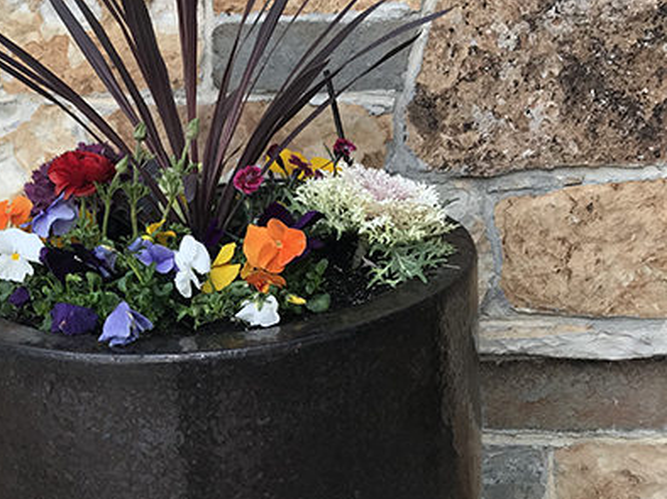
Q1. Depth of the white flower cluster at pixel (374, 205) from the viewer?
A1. About 182.8 cm

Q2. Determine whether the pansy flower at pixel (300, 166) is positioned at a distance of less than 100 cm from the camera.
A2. No

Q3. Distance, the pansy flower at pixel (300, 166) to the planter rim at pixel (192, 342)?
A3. About 41.8 cm

